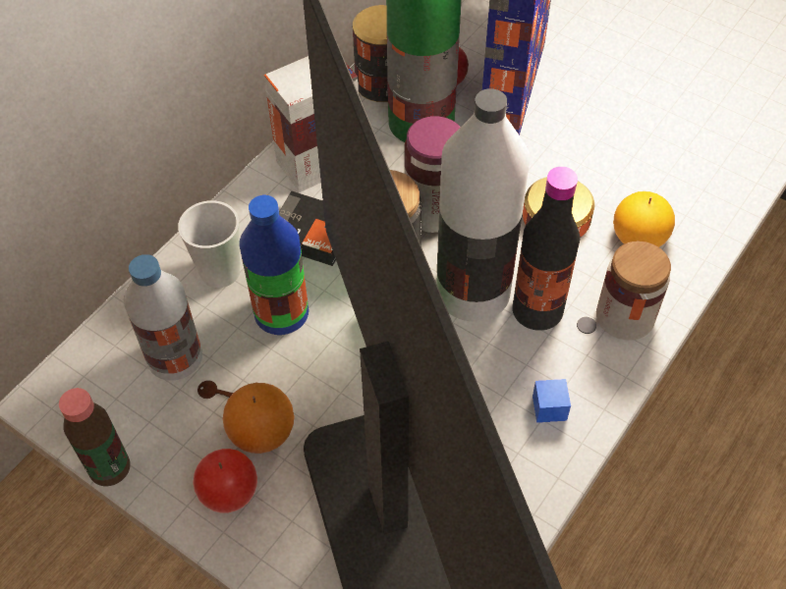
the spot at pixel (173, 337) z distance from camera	111 centimeters
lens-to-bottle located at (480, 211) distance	105 centimeters
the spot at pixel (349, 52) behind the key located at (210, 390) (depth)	99 centimeters
